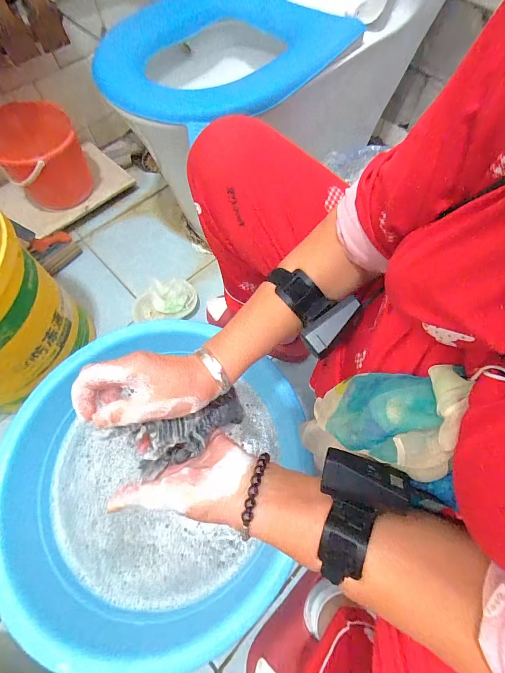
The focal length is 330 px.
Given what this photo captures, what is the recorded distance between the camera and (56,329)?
603 mm

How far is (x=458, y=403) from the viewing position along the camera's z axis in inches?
8.51

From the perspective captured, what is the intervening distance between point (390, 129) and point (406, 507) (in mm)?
1051

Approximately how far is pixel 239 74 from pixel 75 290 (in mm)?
658

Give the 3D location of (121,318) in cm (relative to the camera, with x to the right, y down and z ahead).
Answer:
(-31.7, -4.9, 80.6)

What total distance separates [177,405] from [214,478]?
7.8cm

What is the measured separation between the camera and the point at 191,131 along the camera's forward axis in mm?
475

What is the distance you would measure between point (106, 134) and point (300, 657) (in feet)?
4.290

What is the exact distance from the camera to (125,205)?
0.913m

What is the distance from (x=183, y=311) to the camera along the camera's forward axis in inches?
29.34

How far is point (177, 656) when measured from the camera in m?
0.417

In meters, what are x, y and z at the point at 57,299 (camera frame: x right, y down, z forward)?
(-0.367, -0.073, 0.630)

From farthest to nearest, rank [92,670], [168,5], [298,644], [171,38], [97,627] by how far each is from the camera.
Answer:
[171,38], [168,5], [298,644], [97,627], [92,670]

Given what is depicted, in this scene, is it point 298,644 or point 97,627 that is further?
point 298,644

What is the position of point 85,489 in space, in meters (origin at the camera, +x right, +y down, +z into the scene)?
(-0.265, 0.239, 0.553)

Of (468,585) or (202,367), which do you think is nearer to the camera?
(468,585)

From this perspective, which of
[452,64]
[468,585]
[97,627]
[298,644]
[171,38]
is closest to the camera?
[468,585]

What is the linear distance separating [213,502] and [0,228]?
472 millimetres

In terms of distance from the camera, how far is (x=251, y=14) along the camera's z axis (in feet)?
1.874

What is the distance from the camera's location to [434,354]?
0.822 ft

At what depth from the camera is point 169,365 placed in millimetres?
310

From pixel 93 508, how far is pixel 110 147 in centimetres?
96.2

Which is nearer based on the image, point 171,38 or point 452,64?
point 171,38
